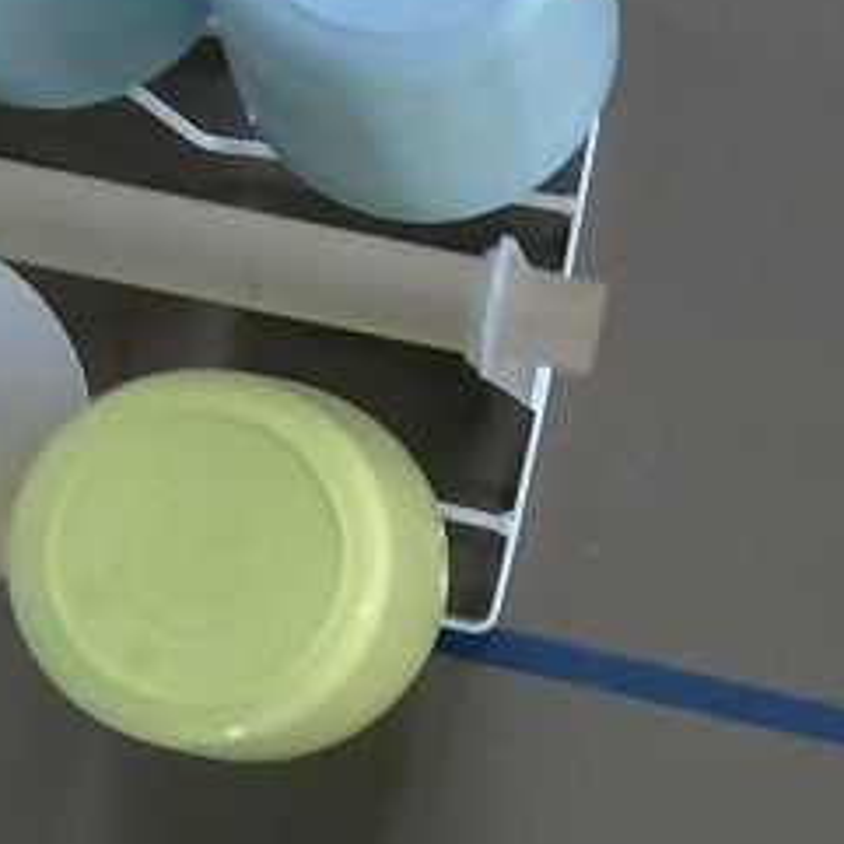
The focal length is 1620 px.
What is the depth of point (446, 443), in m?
0.366
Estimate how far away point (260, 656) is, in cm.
23.2
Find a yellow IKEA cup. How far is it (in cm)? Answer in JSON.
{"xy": [225, 530], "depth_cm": 23.2}
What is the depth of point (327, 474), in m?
0.231
